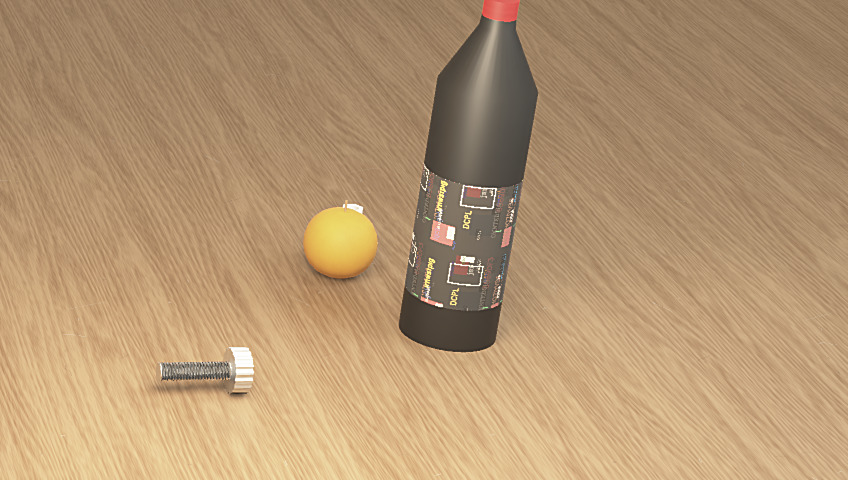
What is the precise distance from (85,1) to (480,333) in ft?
3.25

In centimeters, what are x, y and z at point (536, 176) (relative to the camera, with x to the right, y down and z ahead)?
(11.9, -6.7, 271.9)

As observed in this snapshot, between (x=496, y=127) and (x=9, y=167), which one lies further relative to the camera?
(x=9, y=167)

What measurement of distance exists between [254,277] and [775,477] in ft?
1.72

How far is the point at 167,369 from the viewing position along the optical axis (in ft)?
6.82

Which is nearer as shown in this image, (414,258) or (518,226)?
(414,258)

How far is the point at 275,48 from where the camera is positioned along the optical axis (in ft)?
9.85

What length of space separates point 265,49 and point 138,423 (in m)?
1.03

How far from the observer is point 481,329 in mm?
2258

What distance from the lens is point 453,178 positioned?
7.224 ft

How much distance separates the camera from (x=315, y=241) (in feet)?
7.69

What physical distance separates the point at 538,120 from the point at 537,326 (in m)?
0.60

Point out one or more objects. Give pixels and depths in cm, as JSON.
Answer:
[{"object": "bottle", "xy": [470, 188], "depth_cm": 220.1}]

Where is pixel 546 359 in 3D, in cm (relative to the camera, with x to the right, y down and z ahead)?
(10.8, 10.5, 227.1)

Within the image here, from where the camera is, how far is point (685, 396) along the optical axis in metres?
2.24

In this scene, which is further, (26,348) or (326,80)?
(326,80)

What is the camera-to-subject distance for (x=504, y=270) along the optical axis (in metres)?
2.25

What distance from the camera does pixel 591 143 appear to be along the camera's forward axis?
284.9 cm
